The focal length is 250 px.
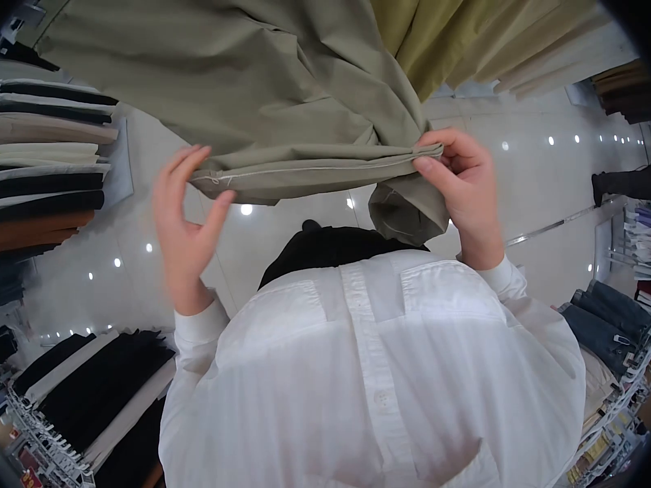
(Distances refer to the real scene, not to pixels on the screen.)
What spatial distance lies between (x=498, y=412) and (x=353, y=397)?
0.351 feet

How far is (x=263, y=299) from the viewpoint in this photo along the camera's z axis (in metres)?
0.201

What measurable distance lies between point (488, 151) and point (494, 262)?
0.132 meters

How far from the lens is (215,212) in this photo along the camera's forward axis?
208 mm

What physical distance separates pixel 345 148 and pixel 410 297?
0.408 ft

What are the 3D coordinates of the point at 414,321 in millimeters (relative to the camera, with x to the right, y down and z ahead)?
(66, 57, 170)

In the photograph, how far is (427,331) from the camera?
162 millimetres

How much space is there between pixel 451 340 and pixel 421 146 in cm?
14.5

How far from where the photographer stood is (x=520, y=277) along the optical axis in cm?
27.3

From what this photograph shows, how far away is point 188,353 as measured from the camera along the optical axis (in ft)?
0.901

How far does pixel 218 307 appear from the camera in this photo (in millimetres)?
304

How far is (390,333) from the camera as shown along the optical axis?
0.174 meters

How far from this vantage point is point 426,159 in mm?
177

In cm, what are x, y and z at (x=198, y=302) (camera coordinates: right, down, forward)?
(-14.1, 6.5, 24.7)

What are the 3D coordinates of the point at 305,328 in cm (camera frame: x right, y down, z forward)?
(-1.4, 6.2, 17.7)

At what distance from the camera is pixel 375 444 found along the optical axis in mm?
117
